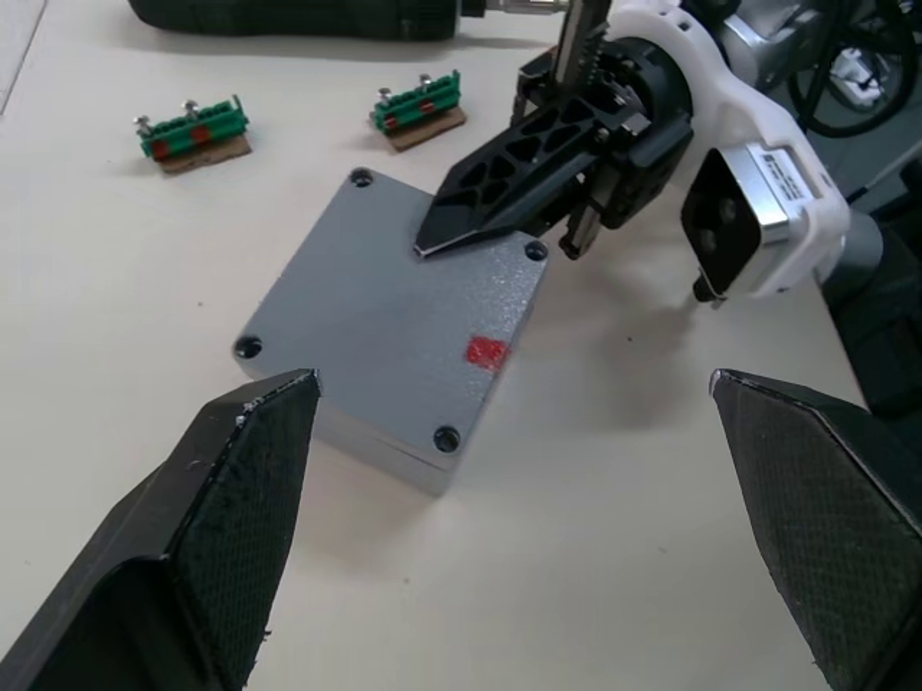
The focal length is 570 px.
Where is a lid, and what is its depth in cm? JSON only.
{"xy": [398, 324], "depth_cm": 16.8}
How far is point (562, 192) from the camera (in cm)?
19.7
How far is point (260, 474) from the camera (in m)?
0.07
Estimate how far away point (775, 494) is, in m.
0.08
